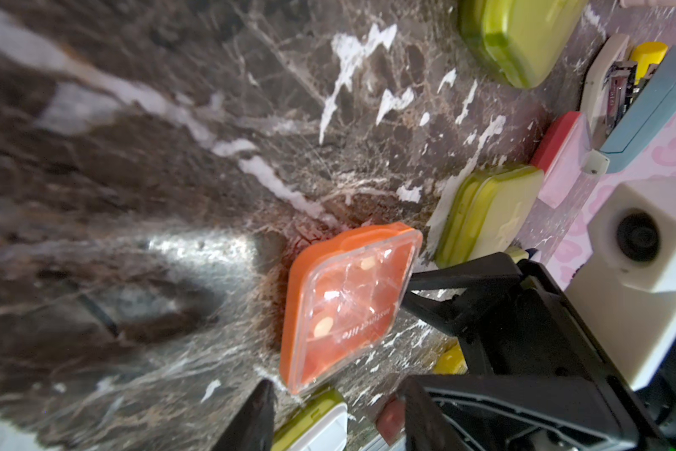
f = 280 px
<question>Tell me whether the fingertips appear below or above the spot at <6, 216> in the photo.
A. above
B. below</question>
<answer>B</answer>
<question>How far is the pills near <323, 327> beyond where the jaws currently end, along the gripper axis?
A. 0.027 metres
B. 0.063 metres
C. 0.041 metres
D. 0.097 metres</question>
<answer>A</answer>
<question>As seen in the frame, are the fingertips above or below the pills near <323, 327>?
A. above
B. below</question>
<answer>B</answer>
